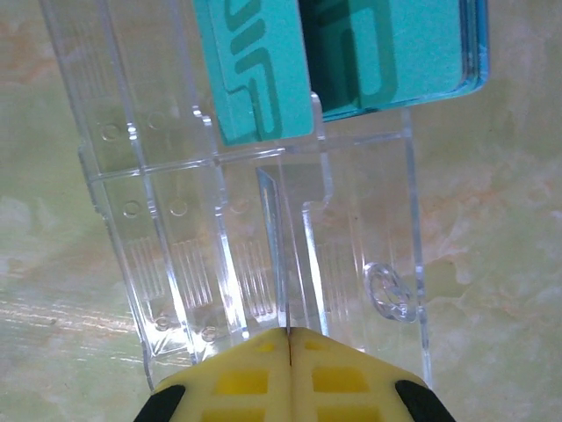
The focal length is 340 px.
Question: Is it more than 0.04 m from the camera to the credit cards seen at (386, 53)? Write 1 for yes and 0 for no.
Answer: 1

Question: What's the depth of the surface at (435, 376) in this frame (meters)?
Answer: 0.226 m or so.

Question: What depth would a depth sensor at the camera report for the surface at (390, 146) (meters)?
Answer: 0.187 m.

